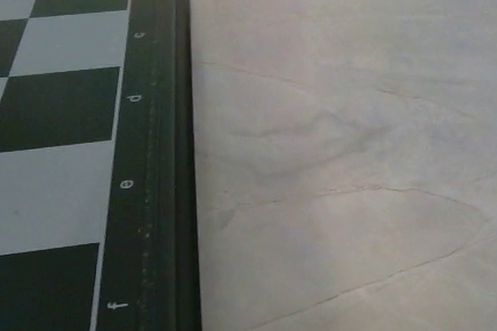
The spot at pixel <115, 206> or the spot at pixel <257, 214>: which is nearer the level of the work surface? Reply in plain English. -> The spot at pixel <257, 214> is lower.
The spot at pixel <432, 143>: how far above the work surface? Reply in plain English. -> Its height is 0.000m.
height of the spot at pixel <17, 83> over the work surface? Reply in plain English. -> Its height is 0.042m.
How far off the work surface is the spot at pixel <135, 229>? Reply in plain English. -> Its height is 0.040m.
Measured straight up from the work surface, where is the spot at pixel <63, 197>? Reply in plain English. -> It's 0.041m up.
